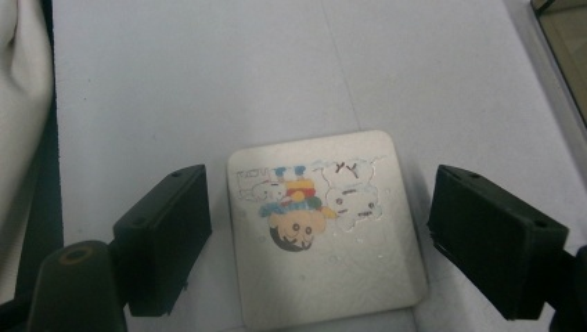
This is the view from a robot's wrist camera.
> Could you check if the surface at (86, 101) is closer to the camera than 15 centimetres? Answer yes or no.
yes
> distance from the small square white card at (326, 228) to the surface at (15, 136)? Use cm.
11.9 centimetres
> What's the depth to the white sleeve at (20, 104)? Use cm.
11.4 centimetres
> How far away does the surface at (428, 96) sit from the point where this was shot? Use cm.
11.5 centimetres
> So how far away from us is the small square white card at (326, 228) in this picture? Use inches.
3.8 inches
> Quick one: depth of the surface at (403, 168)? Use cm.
10.8 centimetres
